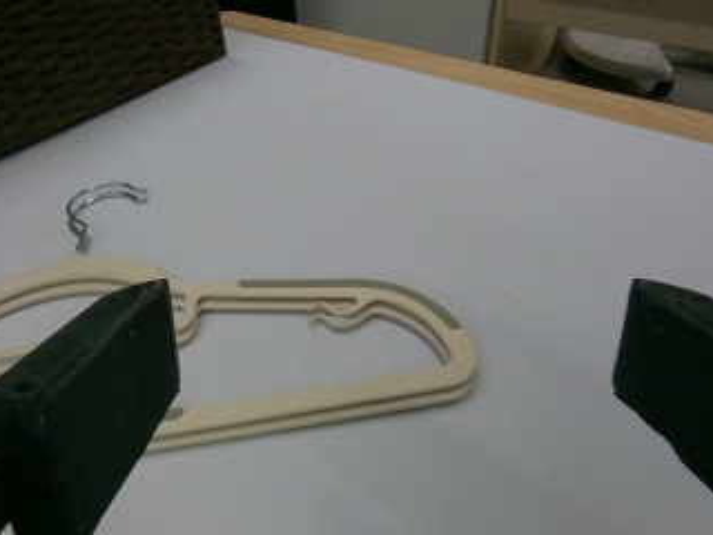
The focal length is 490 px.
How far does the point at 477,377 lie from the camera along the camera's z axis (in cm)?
22.6

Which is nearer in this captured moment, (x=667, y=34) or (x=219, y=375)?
(x=219, y=375)

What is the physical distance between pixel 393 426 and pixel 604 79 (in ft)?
6.186

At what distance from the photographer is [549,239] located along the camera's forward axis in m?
0.291

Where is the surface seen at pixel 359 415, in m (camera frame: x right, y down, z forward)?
(0.001, 0.065, 0.213)

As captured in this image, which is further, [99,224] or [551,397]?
[99,224]

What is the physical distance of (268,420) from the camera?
21.3cm

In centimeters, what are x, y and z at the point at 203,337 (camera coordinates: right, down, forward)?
(-8.0, 3.7, 25.2)

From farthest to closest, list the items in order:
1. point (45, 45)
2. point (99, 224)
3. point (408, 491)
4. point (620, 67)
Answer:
point (620, 67) → point (45, 45) → point (99, 224) → point (408, 491)

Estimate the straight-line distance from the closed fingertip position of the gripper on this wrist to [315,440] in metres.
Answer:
0.120

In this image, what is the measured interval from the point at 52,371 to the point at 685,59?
7.225 ft

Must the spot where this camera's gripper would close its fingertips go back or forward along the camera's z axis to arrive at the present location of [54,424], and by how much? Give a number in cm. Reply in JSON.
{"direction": "back", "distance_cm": 5.4}

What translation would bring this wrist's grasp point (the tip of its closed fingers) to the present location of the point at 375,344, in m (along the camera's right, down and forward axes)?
(0.002, 0.032, 0.130)

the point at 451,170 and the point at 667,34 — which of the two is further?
the point at 667,34

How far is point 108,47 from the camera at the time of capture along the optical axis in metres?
0.420

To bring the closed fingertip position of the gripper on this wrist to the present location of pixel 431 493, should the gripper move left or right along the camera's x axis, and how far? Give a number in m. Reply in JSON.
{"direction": "right", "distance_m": 0.022}

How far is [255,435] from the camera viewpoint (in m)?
0.211

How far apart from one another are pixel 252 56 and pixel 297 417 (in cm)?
43.6

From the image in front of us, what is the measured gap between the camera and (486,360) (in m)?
0.233

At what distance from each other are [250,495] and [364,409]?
5.8cm

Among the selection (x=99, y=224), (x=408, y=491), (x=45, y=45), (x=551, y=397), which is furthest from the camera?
(x=45, y=45)

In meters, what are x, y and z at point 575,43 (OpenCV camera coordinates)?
(0.765, -0.781, 1.685)

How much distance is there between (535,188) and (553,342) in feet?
0.424

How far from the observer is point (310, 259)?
0.951 ft

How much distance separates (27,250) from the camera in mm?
310

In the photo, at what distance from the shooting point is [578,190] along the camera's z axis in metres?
0.323

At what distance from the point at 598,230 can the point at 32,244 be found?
1.183 ft
